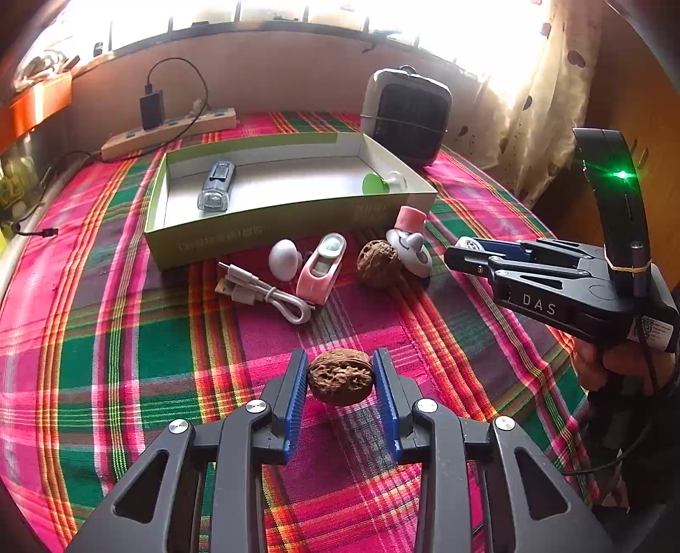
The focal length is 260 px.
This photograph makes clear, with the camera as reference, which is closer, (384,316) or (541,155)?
(384,316)

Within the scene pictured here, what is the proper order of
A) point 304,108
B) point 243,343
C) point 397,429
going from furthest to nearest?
point 304,108 > point 243,343 > point 397,429

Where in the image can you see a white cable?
(264,293)

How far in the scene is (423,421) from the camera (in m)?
0.07

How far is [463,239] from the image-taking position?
19.5 centimetres

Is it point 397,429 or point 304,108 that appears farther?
point 304,108

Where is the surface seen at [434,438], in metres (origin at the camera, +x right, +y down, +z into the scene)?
(0.026, 0.042, 0.061)

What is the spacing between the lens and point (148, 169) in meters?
0.25

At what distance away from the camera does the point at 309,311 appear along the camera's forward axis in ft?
0.49

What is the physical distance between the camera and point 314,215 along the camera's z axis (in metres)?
0.18

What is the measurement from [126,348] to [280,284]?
0.11 metres

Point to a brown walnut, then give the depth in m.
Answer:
(340, 377), 0.104 m

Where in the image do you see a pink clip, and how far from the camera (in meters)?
(322, 268), 0.158 meters

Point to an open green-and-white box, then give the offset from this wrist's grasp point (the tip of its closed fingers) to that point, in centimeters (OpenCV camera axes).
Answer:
[272, 232], offset (-4.7, -7.5, 4.7)

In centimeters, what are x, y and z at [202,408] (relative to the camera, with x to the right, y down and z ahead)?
(-6.9, 6.0, 10.9)

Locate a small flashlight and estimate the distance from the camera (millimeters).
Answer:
(216,191), 188 millimeters

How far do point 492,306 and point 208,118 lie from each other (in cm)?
47.6

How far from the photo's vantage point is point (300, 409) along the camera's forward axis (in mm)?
87

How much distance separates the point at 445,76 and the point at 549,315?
0.72 metres

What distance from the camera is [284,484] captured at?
0.308 ft

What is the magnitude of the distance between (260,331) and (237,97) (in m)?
0.52

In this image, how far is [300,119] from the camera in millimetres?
431
